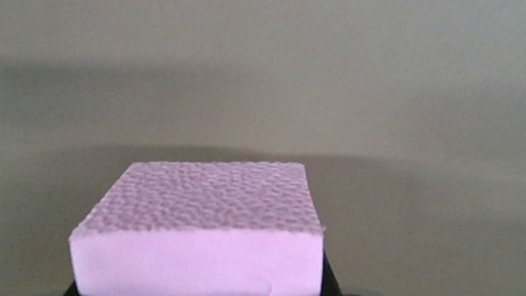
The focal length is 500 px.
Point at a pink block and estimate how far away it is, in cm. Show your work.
Location: (197, 257)
Edges: (74, 271), (321, 271)
Span in the image = 321 − 74 = 247 px
True span ≈ 5.8 cm
Distance from the camera = focal length × true span ÷ span in the image = 500 × 5.8 ÷ 247 = 11.7 cm
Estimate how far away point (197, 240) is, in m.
0.111
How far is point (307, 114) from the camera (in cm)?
22.4
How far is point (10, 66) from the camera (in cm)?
23.8
